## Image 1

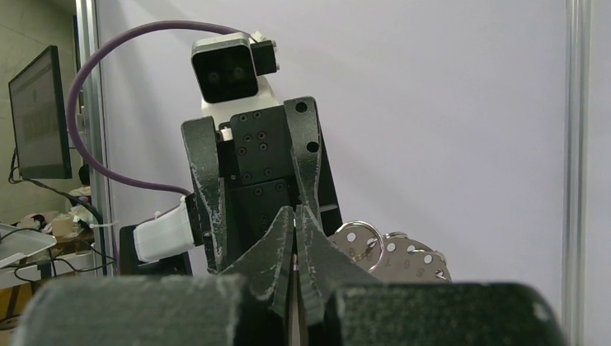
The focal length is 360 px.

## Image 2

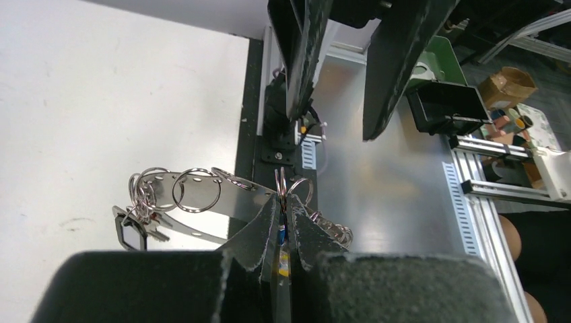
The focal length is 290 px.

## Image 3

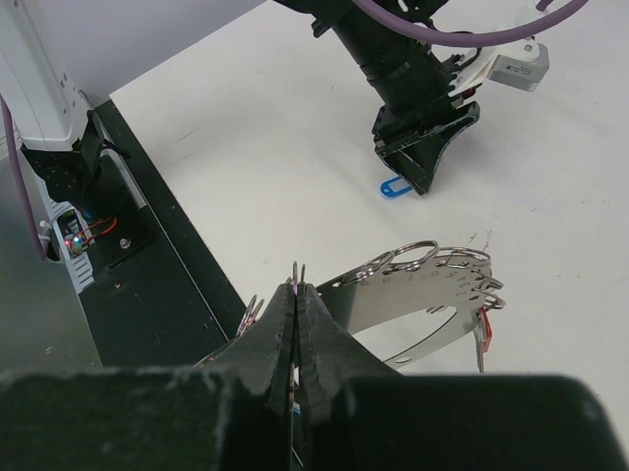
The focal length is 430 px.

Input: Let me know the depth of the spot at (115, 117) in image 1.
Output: The estimated depth of the spot at (115, 117) in image 1 from the camera is 71.3 cm.
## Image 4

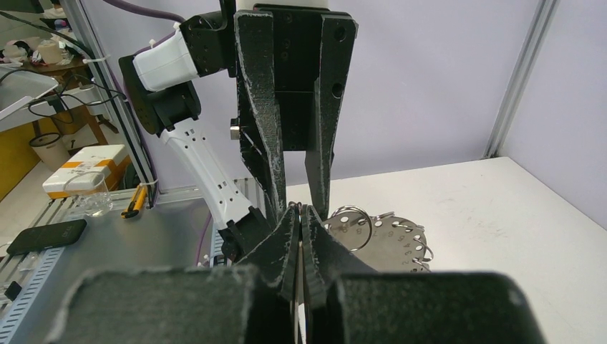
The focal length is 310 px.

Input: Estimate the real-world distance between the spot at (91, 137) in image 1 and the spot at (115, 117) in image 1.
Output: The segment joining the spot at (91, 137) in image 1 and the spot at (115, 117) in image 1 has a length of 5.9 cm.
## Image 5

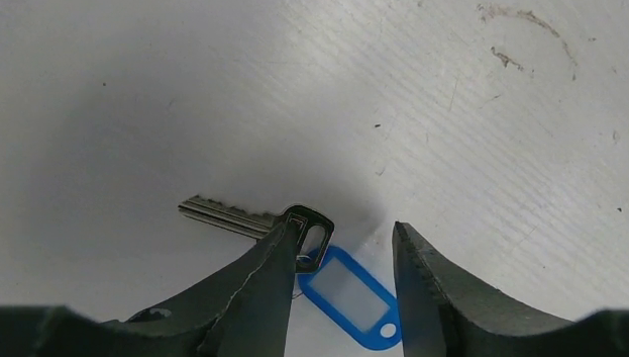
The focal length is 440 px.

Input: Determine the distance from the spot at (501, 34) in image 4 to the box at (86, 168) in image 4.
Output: The Euclidean distance from the spot at (501, 34) in image 4 to the box at (86, 168) in image 4 measures 146.9 cm.
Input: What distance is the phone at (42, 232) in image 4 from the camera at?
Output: The z-distance from the camera to the phone at (42, 232) in image 4 is 73.8 cm.
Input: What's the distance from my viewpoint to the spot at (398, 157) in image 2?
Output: The distance between the lens and the spot at (398, 157) in image 2 is 68.9 cm.
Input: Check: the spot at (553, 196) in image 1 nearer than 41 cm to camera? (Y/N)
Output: N.
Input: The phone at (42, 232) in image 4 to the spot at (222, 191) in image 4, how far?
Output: distance from the phone at (42, 232) in image 4 to the spot at (222, 191) in image 4 is roughly 53.1 cm
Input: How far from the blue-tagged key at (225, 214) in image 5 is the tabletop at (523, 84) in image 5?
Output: Measured point to point, the tabletop at (523, 84) in image 5 and the blue-tagged key at (225, 214) in image 5 are 11.7 cm apart.
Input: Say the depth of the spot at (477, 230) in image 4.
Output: The distance from the camera to the spot at (477, 230) in image 4 is 69.2 cm.
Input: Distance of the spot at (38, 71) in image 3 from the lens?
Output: The scene depth at the spot at (38, 71) in image 3 is 38.5 cm.
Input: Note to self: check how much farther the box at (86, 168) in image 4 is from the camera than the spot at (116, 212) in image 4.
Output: Depth-wise, the box at (86, 168) in image 4 exceeds the spot at (116, 212) in image 4 by 42.4 cm.
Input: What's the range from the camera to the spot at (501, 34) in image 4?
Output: The distance between the lens and the spot at (501, 34) in image 4 is 74.7 cm.
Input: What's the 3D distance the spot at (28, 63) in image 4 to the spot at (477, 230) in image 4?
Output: distance from the spot at (28, 63) in image 4 to the spot at (477, 230) in image 4 is roughly 277.1 cm
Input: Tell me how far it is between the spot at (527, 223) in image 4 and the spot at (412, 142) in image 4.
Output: The spot at (412, 142) in image 4 lies at a distance from the spot at (527, 223) in image 4 of about 34.7 cm.
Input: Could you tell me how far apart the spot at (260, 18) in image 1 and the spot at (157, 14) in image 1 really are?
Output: From the spot at (260, 18) in image 1 to the spot at (157, 14) in image 1 it is 20.5 cm.
